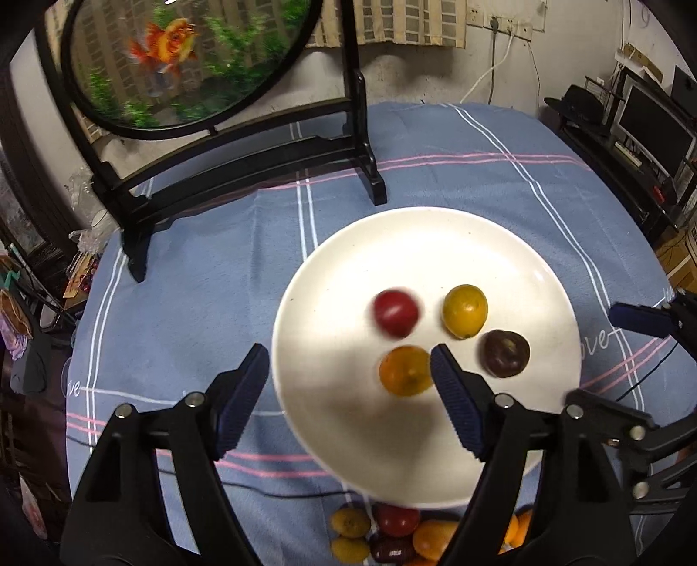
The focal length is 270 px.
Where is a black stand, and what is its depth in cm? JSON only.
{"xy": [243, 160], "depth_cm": 29.5}
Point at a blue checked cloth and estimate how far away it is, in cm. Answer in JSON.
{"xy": [187, 304], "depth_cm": 25.0}
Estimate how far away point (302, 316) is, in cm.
21.3
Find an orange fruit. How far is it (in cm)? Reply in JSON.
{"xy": [406, 371], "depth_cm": 16.6}
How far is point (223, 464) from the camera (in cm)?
16.3
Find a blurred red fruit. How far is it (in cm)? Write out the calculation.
Pixel: (395, 311)
Edge pixels: (375, 296), (413, 328)
Apparent span = sqrt((413 - 375)^2 + (328 - 296)^2) = 50 px
Actual span: about 3.7 cm
Depth = focal length * actual span / apparent span = 270 * 3.7 / 50 = 20.0 cm
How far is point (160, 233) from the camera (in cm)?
32.4
